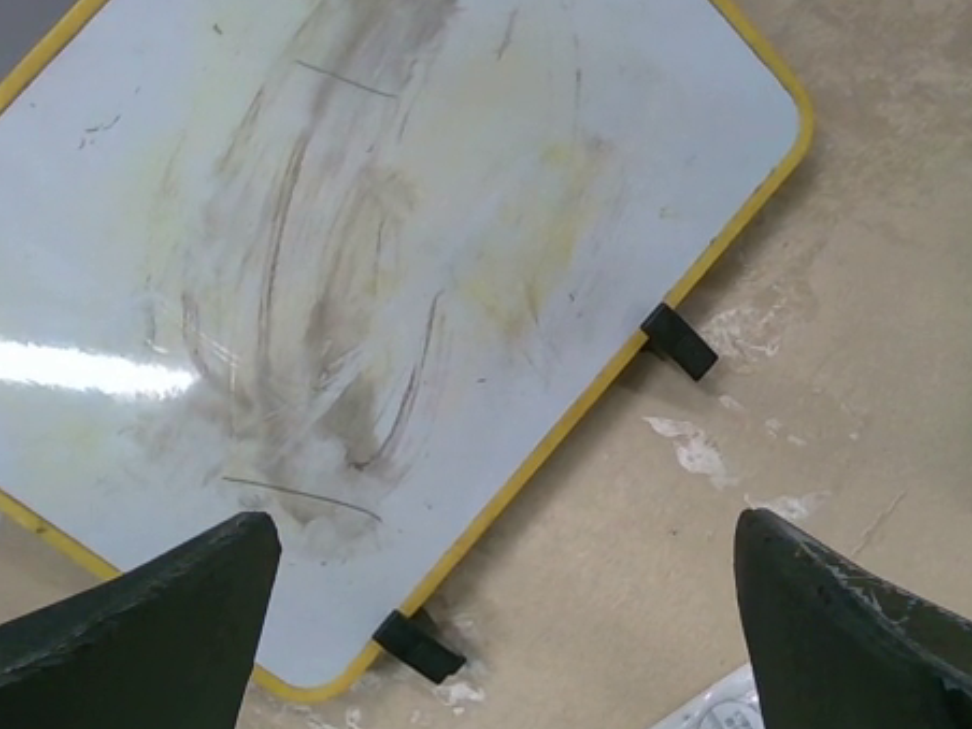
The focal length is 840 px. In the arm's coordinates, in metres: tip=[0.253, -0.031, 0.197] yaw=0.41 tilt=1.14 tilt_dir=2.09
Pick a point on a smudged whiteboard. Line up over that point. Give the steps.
Smudged whiteboard: pixel (334, 216)
Where the gripper would land: (625, 591)
Error right in the picture: about -0.083 m
Error up in the picture: about 0.119 m
Picture right, in the arm's axes = (cos(yaw), sin(yaw)) = (cos(0.41), sin(0.41)) = (0.917, 0.399)
Picture up, in the arm's axes = (-sin(yaw), cos(yaw)) = (-0.399, 0.917)
Move = error right * picture right + error up * picture up = -0.083 * (0.917, 0.399) + 0.119 * (-0.399, 0.917) = (-0.124, 0.076) m
New position = tip + move = (0.253, -0.031) + (-0.124, 0.076) = (0.129, 0.045) m
Distance to move = sqrt((-0.124)^2 + 0.076^2) = 0.145 m
Lined up before moving (within 0.02 m)? 0.145 >= 0.02, so no
